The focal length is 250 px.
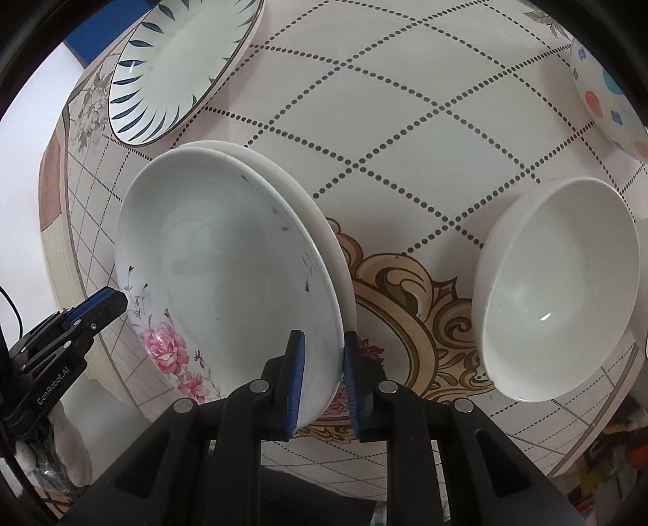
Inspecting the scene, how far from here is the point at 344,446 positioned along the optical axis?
20.9 cm

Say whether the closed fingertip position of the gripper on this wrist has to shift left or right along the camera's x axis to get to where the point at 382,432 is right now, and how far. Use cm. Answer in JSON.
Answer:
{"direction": "right", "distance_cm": 1.8}

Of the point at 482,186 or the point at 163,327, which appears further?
the point at 163,327

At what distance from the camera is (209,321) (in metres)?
0.175

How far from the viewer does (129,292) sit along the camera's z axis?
0.557 feet

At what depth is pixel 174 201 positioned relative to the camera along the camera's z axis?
143mm

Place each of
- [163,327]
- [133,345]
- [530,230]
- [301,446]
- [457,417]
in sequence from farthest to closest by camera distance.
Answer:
[133,345], [301,446], [163,327], [530,230], [457,417]

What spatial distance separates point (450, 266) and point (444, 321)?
0.119 feet

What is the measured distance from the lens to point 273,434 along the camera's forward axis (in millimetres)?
65

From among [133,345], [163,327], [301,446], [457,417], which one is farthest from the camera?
[133,345]

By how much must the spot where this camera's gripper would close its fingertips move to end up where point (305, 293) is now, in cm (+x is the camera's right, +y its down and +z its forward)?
(-1.0, -2.7, 0.1)

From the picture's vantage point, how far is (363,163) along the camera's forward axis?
0.414 feet

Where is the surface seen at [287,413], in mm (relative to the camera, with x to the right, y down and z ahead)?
(-11, 43, 69)

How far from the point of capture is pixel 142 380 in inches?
11.96

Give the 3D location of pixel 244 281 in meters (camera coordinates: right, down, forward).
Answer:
(-0.049, 0.004, 0.152)

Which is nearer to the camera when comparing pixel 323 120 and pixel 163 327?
pixel 323 120

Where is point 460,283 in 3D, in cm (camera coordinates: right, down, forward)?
(8.2, 0.5, 13.2)

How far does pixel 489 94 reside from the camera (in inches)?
3.52

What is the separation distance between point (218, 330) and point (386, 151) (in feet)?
0.545

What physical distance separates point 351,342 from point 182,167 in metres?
0.132

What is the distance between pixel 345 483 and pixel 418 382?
0.705 feet

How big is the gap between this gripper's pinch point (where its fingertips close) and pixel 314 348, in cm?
0.7

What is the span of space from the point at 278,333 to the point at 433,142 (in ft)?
0.477

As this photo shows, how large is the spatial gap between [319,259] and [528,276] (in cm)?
13.1

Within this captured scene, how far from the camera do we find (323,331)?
0.122 metres

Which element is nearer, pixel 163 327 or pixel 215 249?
pixel 215 249

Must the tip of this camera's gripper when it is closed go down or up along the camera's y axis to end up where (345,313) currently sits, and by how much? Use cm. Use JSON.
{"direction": "up", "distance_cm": 1.8}
